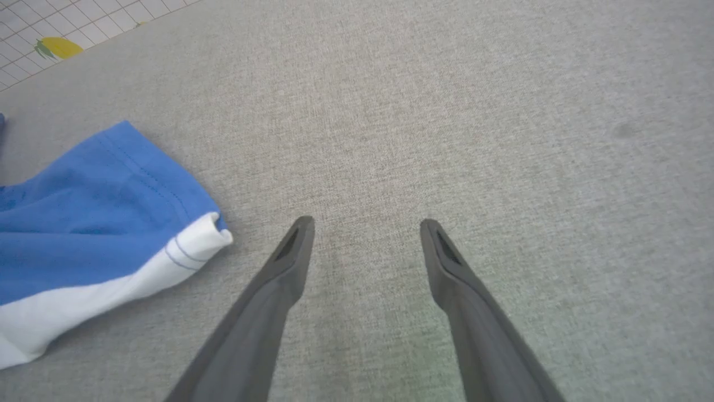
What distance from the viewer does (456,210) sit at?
11.7 cm

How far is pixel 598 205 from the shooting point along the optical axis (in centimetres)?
11.0

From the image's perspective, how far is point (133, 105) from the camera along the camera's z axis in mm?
191

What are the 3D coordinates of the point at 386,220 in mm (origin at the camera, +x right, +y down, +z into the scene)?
(13, 9, 120)

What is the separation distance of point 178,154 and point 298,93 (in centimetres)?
7.8

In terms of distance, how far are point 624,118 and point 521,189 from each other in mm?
64

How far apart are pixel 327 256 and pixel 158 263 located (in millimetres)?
66

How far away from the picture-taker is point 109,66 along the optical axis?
0.235 metres

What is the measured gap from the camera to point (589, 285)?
9.9 centimetres

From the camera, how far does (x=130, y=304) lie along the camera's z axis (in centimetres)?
12.7

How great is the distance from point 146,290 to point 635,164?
0.691 feet

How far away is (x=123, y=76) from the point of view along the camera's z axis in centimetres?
21.6

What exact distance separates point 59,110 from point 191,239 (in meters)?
0.231

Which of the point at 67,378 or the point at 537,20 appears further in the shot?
the point at 537,20

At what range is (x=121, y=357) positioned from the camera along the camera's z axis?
4.65 inches

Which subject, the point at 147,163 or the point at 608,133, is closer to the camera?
the point at 608,133

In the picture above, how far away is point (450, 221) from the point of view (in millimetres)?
116

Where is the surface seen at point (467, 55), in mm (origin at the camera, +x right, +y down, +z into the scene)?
(62, -80, 152)

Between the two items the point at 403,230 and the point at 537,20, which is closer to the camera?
the point at 403,230

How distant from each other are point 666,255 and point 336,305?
127 millimetres

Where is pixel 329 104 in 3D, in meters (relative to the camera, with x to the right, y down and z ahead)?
(-0.015, -0.053, 0.153)
